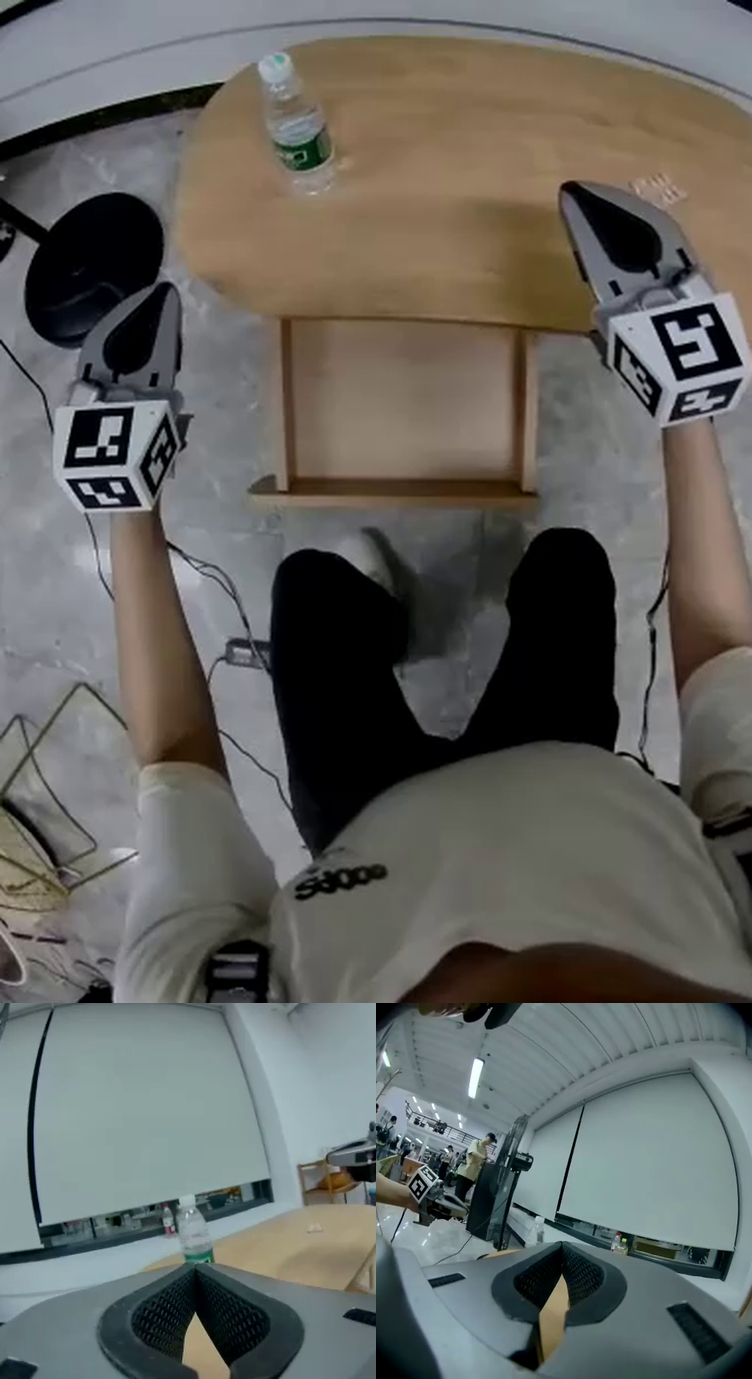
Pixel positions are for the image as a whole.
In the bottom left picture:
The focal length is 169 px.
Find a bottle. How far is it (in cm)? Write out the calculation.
Pixel: (192, 1238)
Edges: (178, 1234), (207, 1226)
Apparent size = √((207 − 178)² + (1234 − 1226)²) = 30 px
Actual size ≈ 5.8 cm
Distance from the camera = focal length × actual size / apparent size = 169 × 5.8 / 30 = 32.7 cm
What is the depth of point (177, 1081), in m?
1.19
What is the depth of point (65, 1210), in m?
0.88
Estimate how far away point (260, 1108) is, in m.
1.39
